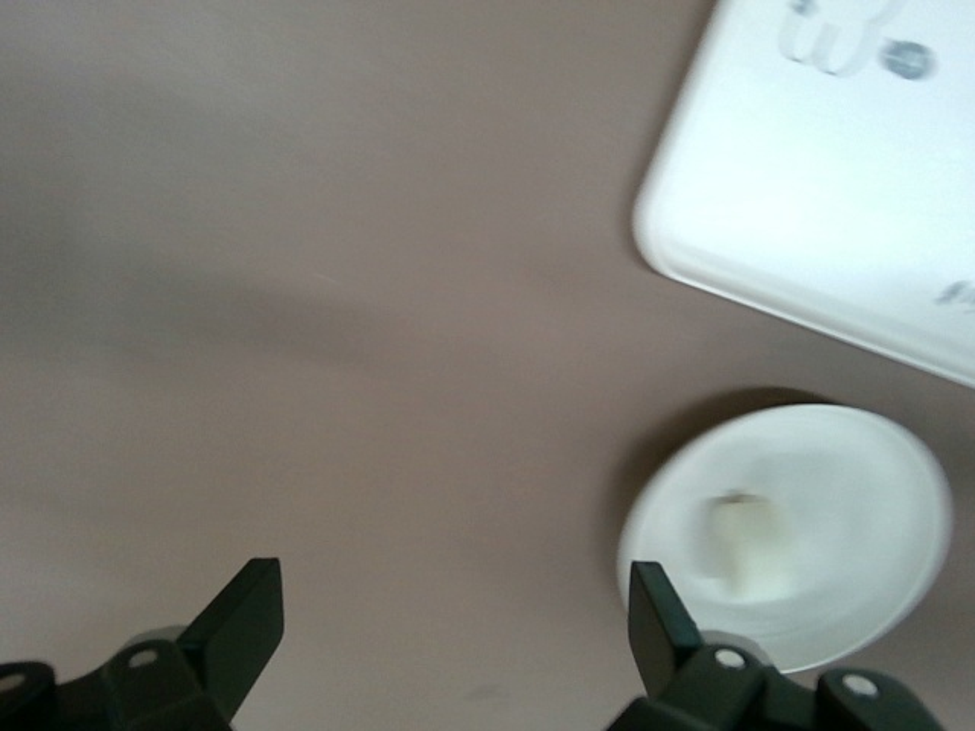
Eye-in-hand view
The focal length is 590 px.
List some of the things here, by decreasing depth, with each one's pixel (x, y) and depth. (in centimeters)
- white plate: [805, 535], 38.3 cm
- white plastic tray: [814, 165], 30.9 cm

